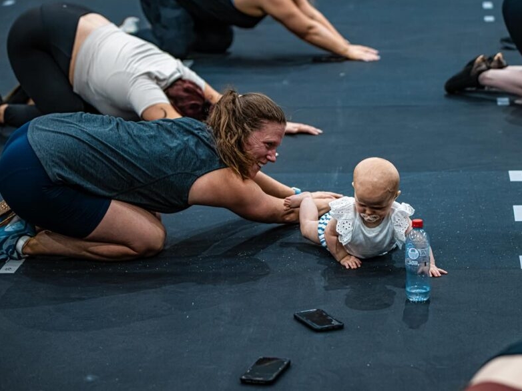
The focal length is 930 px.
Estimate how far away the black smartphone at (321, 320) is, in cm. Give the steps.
Edge pixels: (293, 314), (343, 327)
Actual size across the line of sight ≈ 17.5 cm
Size in pixels = √((343 − 293)² + (327 − 314)²) = 52 px
Depth = focal length × actual size ÷ size in pixels = 930 × 17.5 ÷ 52 = 313.0 cm
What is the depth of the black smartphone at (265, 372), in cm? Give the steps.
Edge pixels: (240, 382), (290, 361)
Actual size across the line of sight ≈ 16.7 cm
Size in pixels = √((290 − 240)² + (382 − 361)²) = 54 px
Depth = focal length × actual size ÷ size in pixels = 930 × 16.7 ÷ 54 = 287.6 cm
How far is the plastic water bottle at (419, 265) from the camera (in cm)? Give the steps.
Edge pixels: (417, 218), (418, 303)
Actual size across the line of sight ≈ 30.7 cm
Size in pixels = √((418 − 417)² + (303 − 218)²) = 85 px
Depth = focal length × actual size ÷ size in pixels = 930 × 30.7 ÷ 85 = 335.9 cm
